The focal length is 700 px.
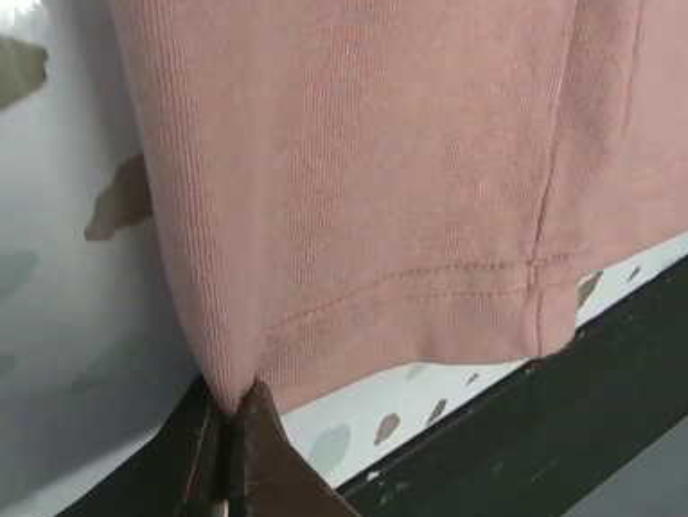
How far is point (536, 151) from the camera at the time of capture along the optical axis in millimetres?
166

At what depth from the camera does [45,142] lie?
10.2 cm

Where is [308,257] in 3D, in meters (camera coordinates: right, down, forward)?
(-0.007, 0.000, 0.140)

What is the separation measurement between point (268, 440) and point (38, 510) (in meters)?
0.064

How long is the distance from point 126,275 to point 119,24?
45mm

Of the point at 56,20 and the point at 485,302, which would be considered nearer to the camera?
the point at 56,20

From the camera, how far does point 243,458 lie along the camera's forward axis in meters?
0.096

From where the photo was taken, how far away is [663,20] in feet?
0.569

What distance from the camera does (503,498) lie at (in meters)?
0.268

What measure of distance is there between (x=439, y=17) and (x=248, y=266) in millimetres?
59

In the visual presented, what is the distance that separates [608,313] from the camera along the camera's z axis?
0.254 meters

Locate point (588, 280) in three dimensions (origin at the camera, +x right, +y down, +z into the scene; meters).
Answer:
(0.078, 0.007, 0.233)

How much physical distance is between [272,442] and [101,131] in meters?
0.055

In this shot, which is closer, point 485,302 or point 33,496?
point 33,496

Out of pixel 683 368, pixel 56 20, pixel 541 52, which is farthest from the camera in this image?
pixel 683 368

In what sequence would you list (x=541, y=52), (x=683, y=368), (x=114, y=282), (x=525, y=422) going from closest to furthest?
(x=114, y=282), (x=541, y=52), (x=525, y=422), (x=683, y=368)

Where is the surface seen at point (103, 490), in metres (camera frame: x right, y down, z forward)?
(-0.030, 0.029, 0.083)

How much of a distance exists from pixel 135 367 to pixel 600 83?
12.0 cm

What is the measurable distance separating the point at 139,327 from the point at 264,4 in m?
0.062

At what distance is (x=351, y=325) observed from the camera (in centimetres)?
15.7

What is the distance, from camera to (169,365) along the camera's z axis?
139mm

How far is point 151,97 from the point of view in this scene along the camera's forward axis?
9.9cm
